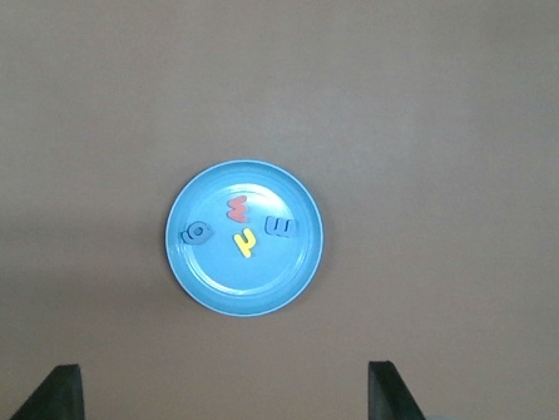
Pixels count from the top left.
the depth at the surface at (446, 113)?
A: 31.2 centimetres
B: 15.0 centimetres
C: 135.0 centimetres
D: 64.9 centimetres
D
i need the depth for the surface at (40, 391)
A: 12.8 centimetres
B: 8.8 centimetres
A
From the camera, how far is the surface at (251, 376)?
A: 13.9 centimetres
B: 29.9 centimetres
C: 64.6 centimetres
C
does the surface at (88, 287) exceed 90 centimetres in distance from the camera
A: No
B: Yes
A
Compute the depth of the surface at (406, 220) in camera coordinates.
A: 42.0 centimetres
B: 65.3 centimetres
B
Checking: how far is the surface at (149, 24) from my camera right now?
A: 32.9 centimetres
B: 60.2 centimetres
B
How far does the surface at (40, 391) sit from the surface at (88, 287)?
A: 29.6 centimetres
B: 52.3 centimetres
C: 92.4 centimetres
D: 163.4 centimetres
B
